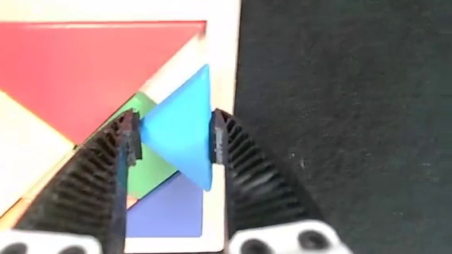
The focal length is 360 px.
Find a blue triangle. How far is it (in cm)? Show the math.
Pixel: (174, 129)
Endpoints: (140, 128), (208, 127)
Size in pixels = √((208 - 140)² + (128 - 127)²) = 68 px
Real size ≈ 2.3 cm
Distance from the camera = focal length × real size / size in pixels = 360 × 2.3 / 68 = 12.2 cm
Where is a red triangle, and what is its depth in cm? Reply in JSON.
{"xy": [72, 72], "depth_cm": 13.0}
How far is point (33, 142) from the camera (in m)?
0.149
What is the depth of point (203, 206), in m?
0.165
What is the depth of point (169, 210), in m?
0.162
